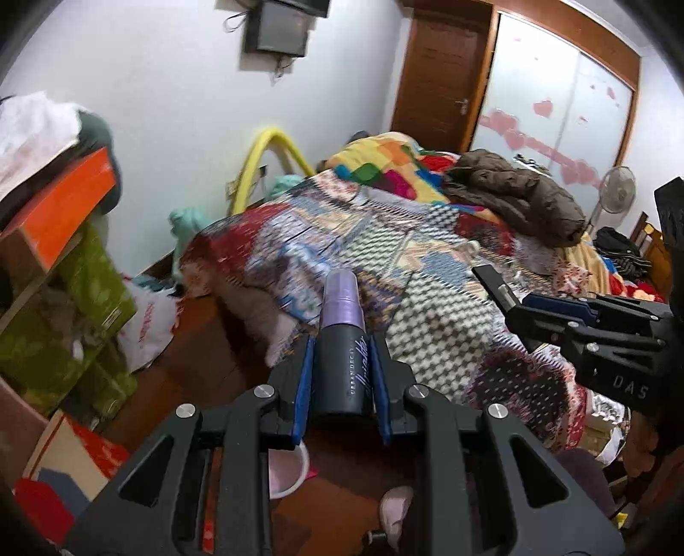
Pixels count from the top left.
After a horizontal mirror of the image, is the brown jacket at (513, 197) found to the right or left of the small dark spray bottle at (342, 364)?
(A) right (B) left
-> B
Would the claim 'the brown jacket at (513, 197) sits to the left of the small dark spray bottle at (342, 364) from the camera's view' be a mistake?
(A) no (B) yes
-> B
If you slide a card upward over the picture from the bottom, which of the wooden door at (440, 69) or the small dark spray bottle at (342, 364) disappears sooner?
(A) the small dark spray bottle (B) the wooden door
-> A
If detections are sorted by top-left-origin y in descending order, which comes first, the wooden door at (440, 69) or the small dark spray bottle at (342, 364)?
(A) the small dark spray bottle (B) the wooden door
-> A
